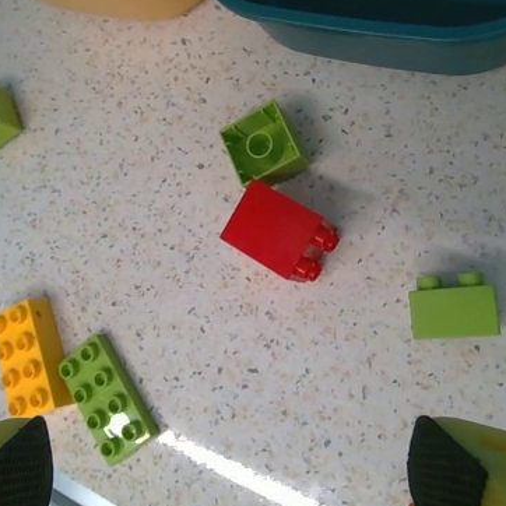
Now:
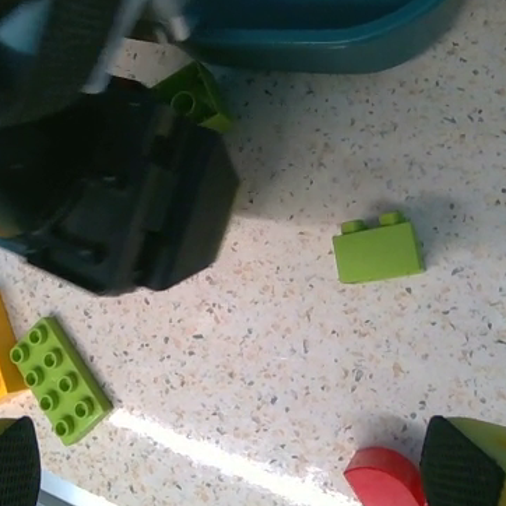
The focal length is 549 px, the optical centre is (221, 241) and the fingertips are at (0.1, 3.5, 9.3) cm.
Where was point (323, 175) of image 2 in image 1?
[396, 222]
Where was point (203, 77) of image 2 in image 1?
[281, 117]
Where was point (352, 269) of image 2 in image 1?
[427, 327]
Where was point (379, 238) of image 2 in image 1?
[456, 298]
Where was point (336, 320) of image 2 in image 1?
[398, 370]
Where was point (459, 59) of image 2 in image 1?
out of view
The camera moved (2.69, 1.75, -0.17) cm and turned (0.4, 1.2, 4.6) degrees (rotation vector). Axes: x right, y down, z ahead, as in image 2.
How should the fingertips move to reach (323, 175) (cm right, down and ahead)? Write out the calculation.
Same point in image 1: (396, 222)
Lens distortion: small
Corrected for the turn = (396, 222) rotated by (-0.4, -1.2, -4.6) degrees = (381, 213)
Disparity in x = 381 - 323 = 58 px
Pixels from centre = 381 - 221 = 160 px
Depth = (focal length * move right - pixels from centre * move ahead) / disparity = (549 * 2.69 - 160 * (-0.17)) / 58 = (1476.81 - (-27.2)) / 58 = 1504.01 / 58 = 25.9 cm
Right of the camera = (x - centre x) * depth / focal length = (323 - 221) * 25.9 / 549 = 4.8 cm
Down from the camera = (y - centre y) * depth / focal length = (175 - 241) * 25.9 / 549 = -3.1 cm
From the fingertips = (right, down, depth) - fingertips = (4.8, -3.1, 25.9) - (0.1, 3.5, 9.3) = (4.7, -6.6, 16.6) cm
Between the fingers? no
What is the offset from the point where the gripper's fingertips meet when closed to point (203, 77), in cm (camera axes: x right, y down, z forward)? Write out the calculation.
Same point in image 1: (281, 117)
Lens distortion: small
Corrected for the turn = (281, 117) rotated by (-0.4, -1.2, -4.6) degrees = (259, 117)
Disparity in x = 259 - 203 = 56 px
Pixels from centre = 259 - 221 = 38 px
Depth = (focal length * move right - pixels from centre * move ahead) / disparity = (549 * 2.69 - 38 * (-0.17)) / 56 = (1476.81 - (-6.46)) / 56 = 1483.27 / 56 = 26.5 cm
Right of the camera = (x - centre x) * depth / focal length = (203 - 221) * 26.5 / 549 = -0.9 cm
Down from the camera = (y - centre y) * depth / focal length = (77 - 241) * 26.5 / 549 = -7.9 cm
From the fingertips = (right, down, depth) - fingertips = (-0.9, -7.9, 26.5) - (0.1, 3.5, 9.3) = (-1.0, -11.4, 17.2) cm
Between the fingers? no
